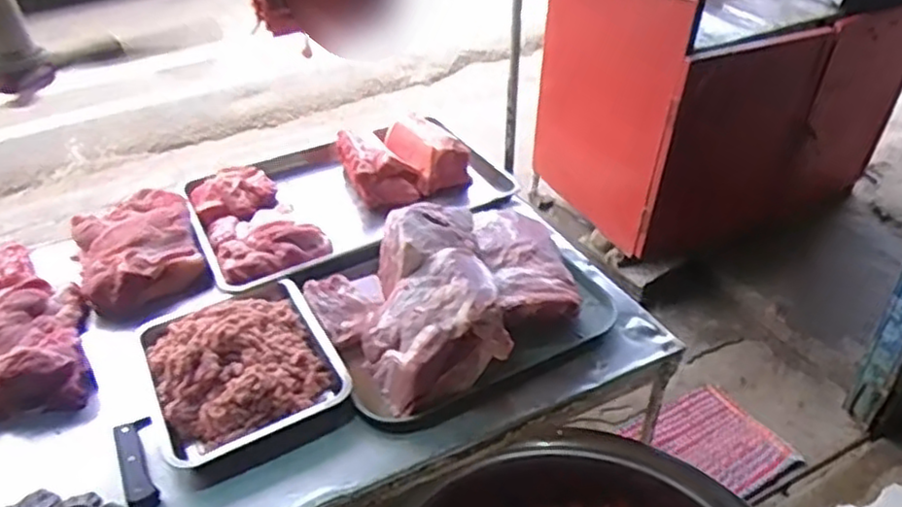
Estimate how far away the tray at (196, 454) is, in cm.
101.5
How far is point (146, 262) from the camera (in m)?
1.187
